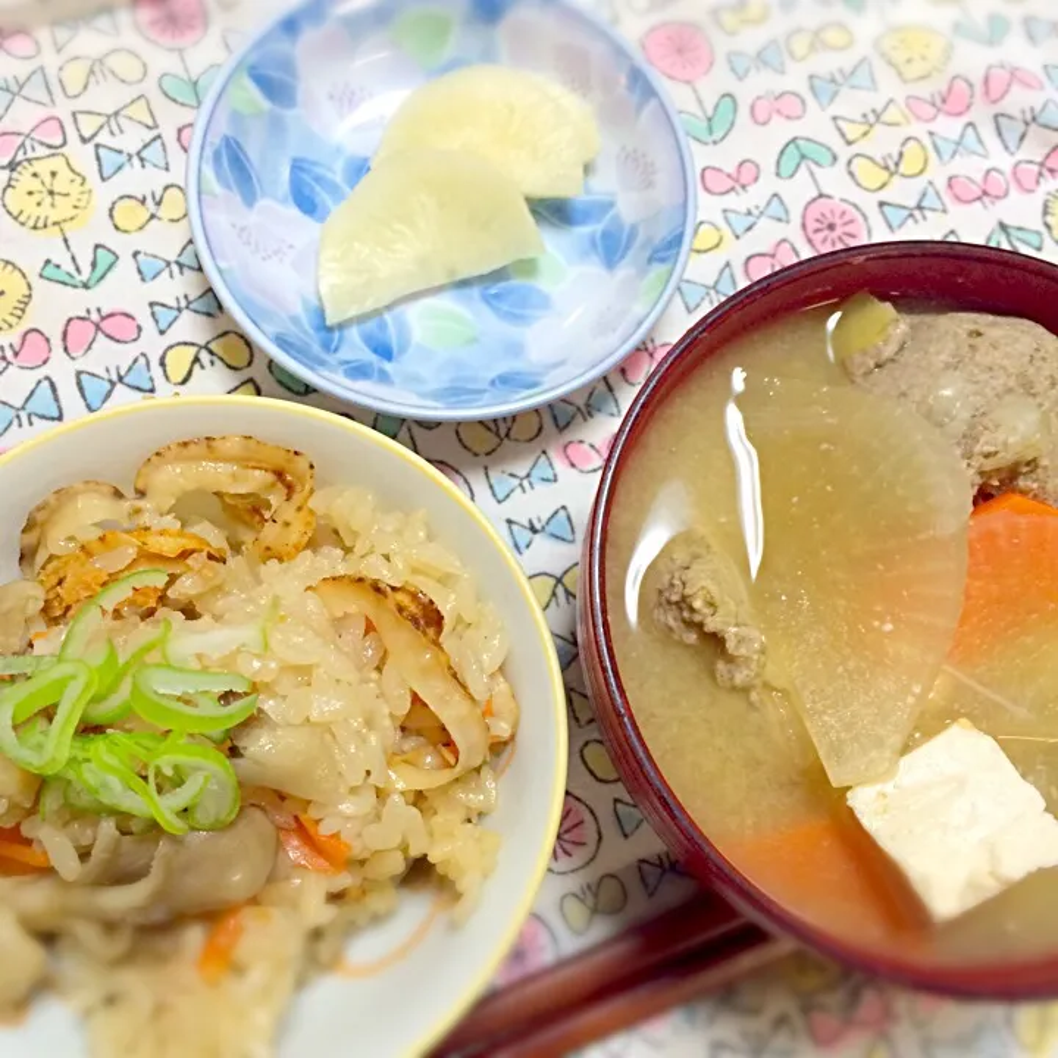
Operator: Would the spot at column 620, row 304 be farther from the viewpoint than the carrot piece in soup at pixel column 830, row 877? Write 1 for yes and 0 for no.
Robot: 1
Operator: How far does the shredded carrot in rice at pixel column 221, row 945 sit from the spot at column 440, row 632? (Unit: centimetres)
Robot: 6.5
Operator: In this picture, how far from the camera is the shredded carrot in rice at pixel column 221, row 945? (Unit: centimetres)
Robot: 29.4
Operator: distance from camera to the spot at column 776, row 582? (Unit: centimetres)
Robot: 33.0
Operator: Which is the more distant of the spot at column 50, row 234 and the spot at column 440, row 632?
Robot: spot at column 50, row 234
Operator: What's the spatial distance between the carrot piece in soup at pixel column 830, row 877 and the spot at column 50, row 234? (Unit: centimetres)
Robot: 20.9
